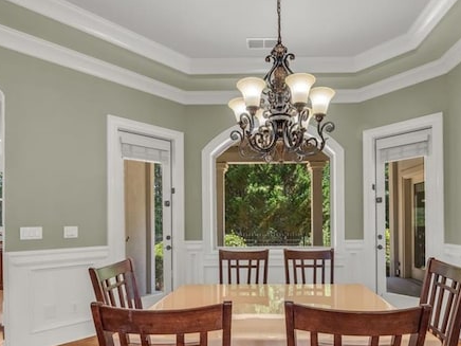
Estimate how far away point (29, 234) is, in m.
3.186
